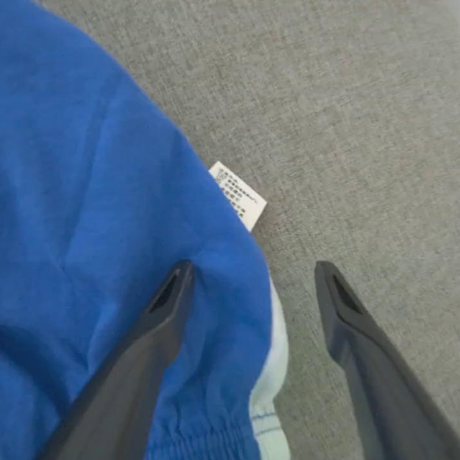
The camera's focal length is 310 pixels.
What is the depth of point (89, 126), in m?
0.10
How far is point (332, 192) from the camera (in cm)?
14.7
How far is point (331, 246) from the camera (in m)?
0.14
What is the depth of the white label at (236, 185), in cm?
12.8
